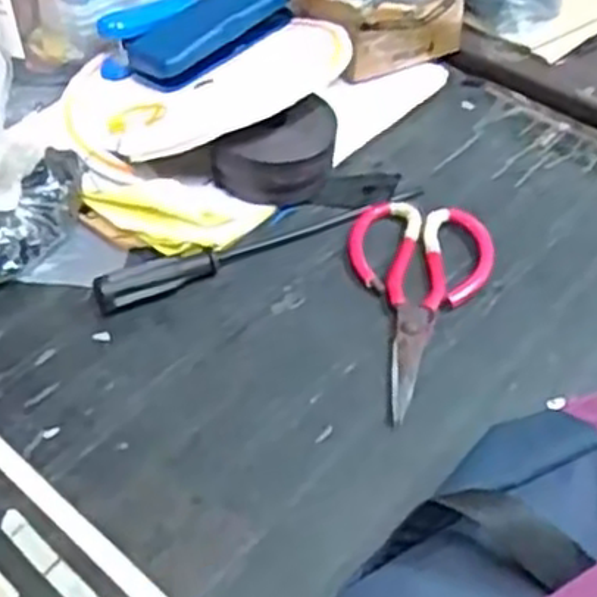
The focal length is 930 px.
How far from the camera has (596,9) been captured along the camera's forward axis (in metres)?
0.862

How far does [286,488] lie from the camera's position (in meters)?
0.553

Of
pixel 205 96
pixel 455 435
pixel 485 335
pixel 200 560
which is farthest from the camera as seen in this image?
pixel 205 96

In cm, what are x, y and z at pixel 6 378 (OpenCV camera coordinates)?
(-19.0, 5.1, 60.0)

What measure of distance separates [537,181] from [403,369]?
0.236 metres

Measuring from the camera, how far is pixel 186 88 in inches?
29.20

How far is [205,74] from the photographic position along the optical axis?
2.452ft

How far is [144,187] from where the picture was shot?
2.235ft

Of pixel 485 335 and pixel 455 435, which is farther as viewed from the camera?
pixel 485 335

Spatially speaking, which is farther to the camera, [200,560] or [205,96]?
[205,96]

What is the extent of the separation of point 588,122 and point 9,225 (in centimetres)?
49.2

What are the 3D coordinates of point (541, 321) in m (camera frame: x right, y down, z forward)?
(0.167, 0.014, 0.650)

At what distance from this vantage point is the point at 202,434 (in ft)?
1.896

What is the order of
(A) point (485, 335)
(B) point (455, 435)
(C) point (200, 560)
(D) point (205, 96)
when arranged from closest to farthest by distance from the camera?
(C) point (200, 560), (B) point (455, 435), (A) point (485, 335), (D) point (205, 96)

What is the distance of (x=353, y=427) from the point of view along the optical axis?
585 millimetres

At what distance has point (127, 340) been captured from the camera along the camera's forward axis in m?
0.623

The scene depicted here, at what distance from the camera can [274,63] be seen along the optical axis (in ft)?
2.517

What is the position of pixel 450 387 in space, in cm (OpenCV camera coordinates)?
(9.7, 5.6, 60.7)

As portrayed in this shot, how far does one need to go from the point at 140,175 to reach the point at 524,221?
0.969 ft

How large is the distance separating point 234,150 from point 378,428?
0.228 meters

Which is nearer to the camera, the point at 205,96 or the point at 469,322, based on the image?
the point at 469,322

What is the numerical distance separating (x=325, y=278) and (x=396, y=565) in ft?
0.773

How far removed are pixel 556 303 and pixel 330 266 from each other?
0.160 meters
